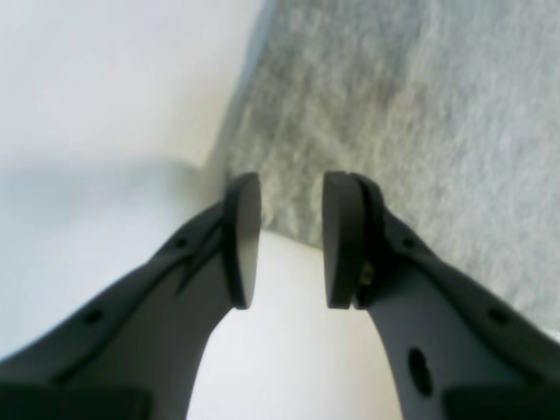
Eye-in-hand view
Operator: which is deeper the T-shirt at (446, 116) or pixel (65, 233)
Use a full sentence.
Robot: Comparing pixel (65, 233) and the T-shirt at (446, 116), the more distant object is the T-shirt at (446, 116).
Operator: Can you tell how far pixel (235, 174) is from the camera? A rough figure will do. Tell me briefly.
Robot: By my estimate, pixel (235, 174) is 14 cm from the camera.
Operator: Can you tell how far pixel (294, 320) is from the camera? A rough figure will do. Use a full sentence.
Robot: From where the picture was taken, pixel (294, 320) is about 15 cm away.
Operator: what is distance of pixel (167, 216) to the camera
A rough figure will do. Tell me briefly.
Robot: In camera coordinates, pixel (167, 216) has a depth of 13 cm.
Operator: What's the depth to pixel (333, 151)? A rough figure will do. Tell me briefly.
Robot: The camera sees pixel (333, 151) at a depth of 15 cm.
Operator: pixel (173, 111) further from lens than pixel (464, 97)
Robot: nope
